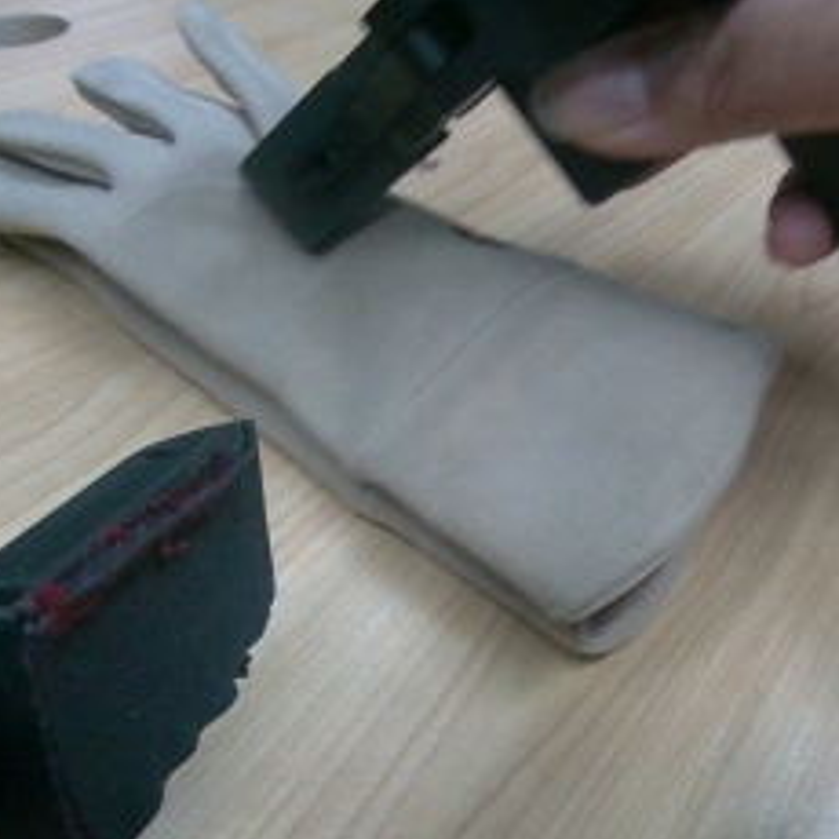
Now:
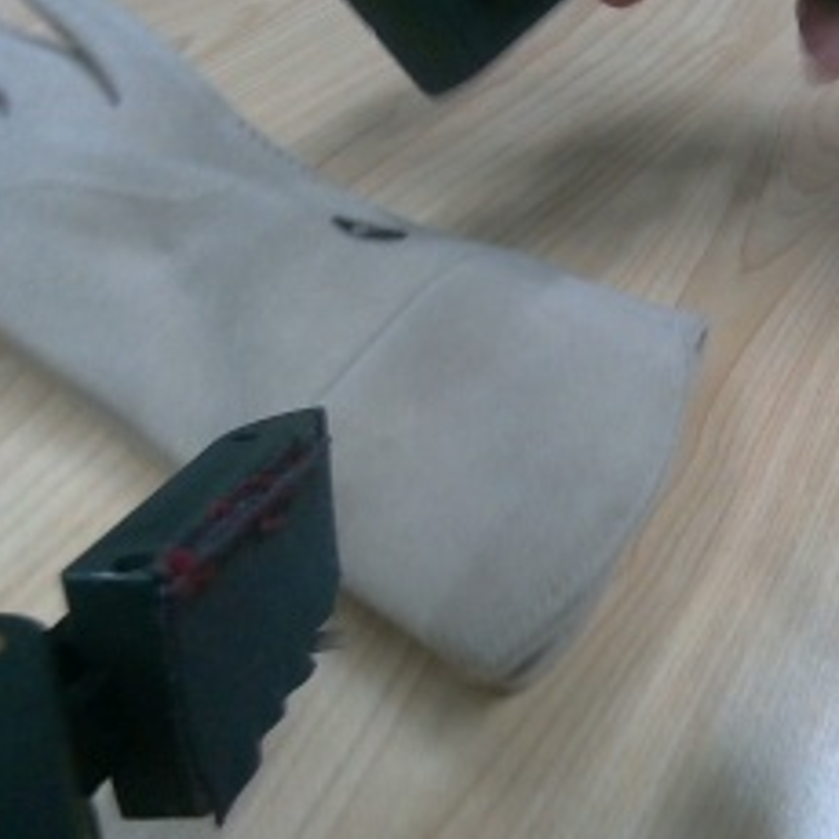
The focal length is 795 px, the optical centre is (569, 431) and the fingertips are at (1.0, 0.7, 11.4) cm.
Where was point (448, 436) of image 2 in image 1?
[546, 410]
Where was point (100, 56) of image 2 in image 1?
[252, 108]
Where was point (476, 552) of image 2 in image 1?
[568, 508]
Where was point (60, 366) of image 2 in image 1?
[214, 347]
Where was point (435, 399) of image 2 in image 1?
[535, 379]
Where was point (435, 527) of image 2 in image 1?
[532, 487]
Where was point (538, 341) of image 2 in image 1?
[627, 335]
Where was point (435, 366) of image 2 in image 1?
[537, 351]
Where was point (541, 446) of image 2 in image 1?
[629, 423]
